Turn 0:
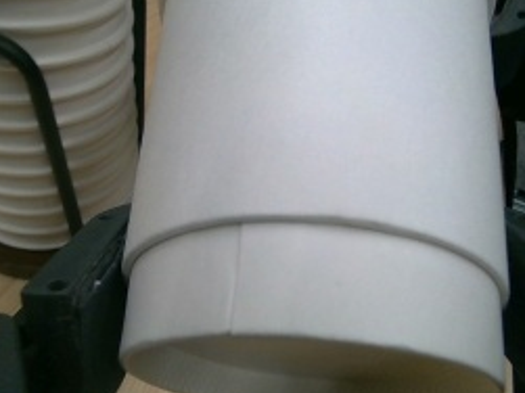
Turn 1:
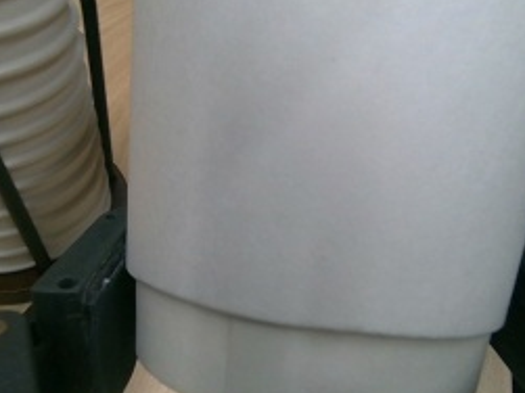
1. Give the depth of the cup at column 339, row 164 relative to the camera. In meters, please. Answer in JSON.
{"result_m": 0.055}
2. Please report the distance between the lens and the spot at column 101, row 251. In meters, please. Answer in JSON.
{"result_m": 0.079}
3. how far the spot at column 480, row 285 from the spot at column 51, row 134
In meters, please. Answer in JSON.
{"result_m": 0.164}
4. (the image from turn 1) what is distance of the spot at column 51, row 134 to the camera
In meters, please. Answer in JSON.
{"result_m": 0.176}
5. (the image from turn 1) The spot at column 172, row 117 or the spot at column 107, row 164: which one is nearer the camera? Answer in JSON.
{"result": "spot at column 172, row 117"}
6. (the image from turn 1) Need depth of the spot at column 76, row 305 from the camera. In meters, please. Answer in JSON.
{"result_m": 0.067}
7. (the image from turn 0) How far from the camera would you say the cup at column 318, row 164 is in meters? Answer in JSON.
{"result_m": 0.059}
